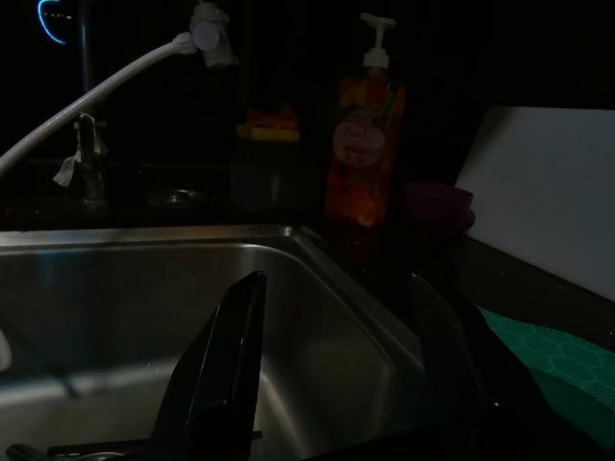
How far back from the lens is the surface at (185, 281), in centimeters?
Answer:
52.4 centimeters
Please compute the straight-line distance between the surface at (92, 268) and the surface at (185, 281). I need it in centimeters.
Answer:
11.3 centimeters
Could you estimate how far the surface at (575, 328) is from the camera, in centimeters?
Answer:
35.0 centimeters
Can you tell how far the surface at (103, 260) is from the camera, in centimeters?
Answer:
48.1 centimeters
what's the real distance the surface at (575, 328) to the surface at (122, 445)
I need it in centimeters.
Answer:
47.9 centimeters
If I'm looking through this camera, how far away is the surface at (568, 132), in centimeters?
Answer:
49.1 centimeters
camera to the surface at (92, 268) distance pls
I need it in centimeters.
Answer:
47.8 centimeters
